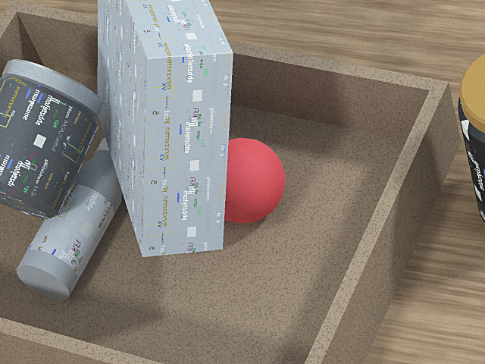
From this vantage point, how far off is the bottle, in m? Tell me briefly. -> 1.31 metres from the camera.
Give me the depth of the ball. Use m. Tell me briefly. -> Depth: 1.28 metres.
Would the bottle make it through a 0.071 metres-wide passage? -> yes
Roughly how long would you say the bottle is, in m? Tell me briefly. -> close to 0.12 metres
